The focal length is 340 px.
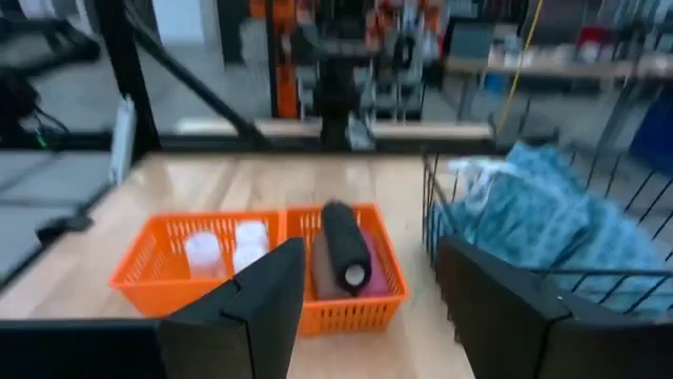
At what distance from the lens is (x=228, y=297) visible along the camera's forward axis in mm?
66

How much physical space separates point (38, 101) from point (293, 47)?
57.5 centimetres

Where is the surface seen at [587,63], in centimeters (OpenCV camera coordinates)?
(156.1, -80.2, 209.4)

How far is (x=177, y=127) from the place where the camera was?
29.85 inches

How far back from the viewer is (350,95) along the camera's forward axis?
591 millimetres

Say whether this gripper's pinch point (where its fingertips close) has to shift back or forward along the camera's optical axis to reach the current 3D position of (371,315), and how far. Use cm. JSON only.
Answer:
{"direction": "forward", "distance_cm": 20.0}

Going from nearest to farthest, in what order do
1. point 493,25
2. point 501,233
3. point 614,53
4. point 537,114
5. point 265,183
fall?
point 501,233, point 265,183, point 493,25, point 614,53, point 537,114

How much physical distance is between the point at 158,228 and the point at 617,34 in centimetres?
358.3

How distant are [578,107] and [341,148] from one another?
12.355 feet

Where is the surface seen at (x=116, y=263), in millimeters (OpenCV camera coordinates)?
(-263, 85, 398)

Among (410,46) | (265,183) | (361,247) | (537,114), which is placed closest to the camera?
(361,247)

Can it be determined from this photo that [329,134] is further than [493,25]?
No

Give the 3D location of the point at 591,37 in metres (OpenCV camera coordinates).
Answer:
(2.126, -1.294, 2.804)

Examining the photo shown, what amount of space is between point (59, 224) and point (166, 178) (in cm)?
16.9

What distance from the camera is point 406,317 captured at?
34.5 centimetres

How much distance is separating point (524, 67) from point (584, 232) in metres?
2.106

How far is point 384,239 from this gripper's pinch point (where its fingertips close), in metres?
0.261

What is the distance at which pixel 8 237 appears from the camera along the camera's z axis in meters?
0.434

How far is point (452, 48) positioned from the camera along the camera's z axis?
201.4 cm

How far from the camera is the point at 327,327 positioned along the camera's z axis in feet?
1.036

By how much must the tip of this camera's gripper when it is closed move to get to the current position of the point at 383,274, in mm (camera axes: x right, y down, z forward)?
(35, 64, 229)

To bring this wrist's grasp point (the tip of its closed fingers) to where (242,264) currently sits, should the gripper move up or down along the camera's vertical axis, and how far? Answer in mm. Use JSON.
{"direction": "down", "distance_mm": 51}

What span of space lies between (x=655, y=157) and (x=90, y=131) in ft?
11.168

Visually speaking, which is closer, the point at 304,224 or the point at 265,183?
the point at 304,224

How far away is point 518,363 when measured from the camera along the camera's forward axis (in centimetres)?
6.6

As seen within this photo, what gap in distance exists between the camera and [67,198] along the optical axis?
0.526 meters
